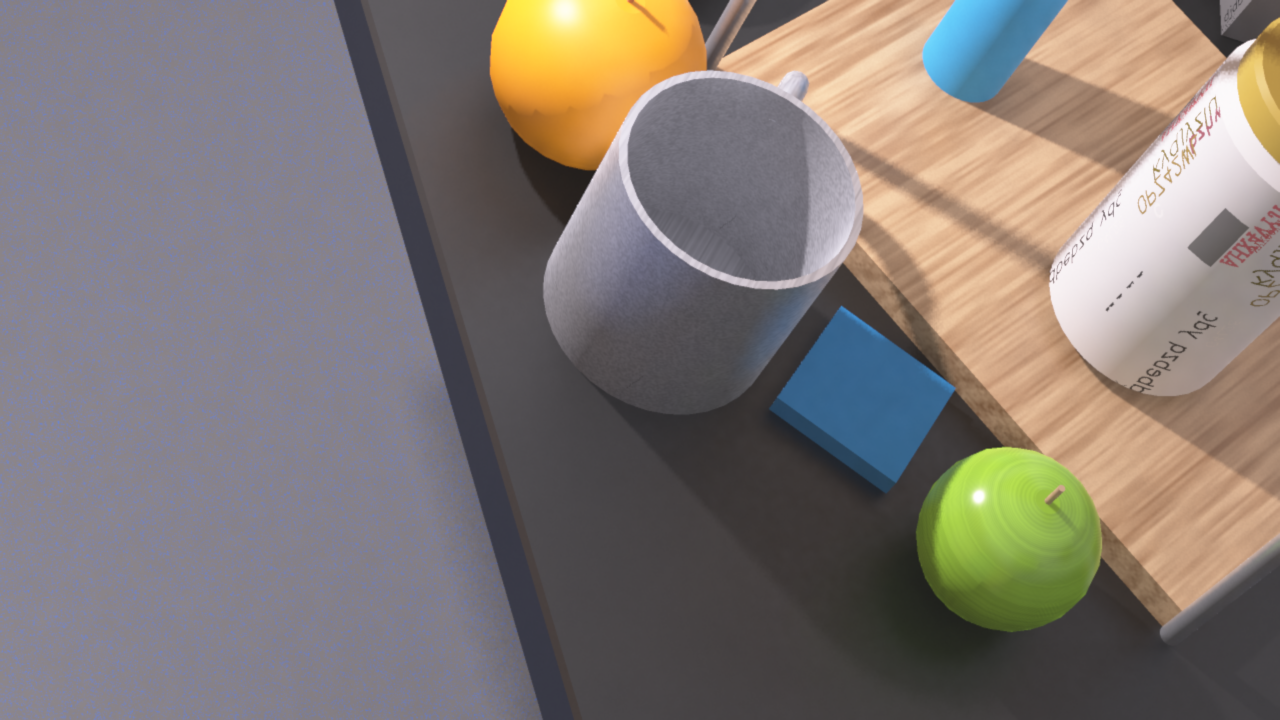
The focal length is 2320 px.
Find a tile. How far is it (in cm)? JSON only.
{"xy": [863, 399], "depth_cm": 85.1}
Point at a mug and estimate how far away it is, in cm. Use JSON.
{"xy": [723, 209], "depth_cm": 86.1}
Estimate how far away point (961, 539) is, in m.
0.789
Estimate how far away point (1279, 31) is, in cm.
78.9
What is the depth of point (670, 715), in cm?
77.0
